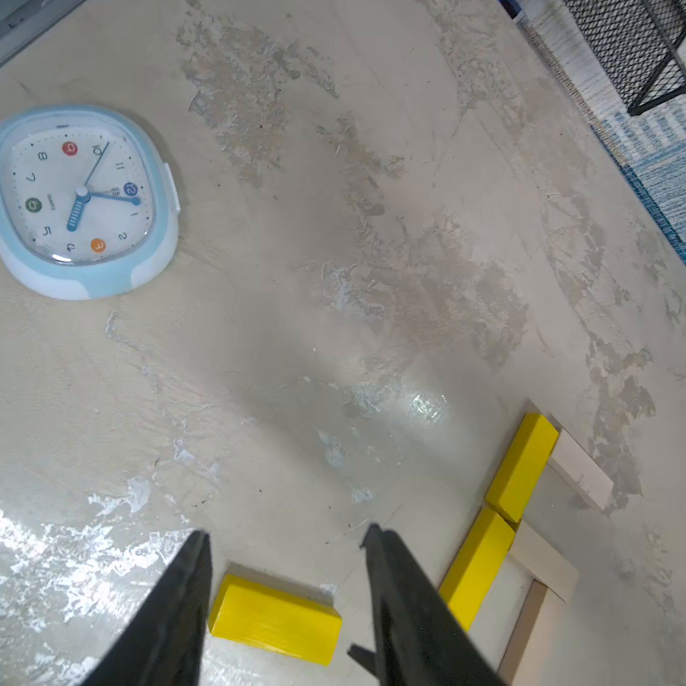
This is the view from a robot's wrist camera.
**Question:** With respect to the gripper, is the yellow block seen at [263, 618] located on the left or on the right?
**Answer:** Left

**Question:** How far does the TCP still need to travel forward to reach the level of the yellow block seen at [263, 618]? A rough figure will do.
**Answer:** 9 cm

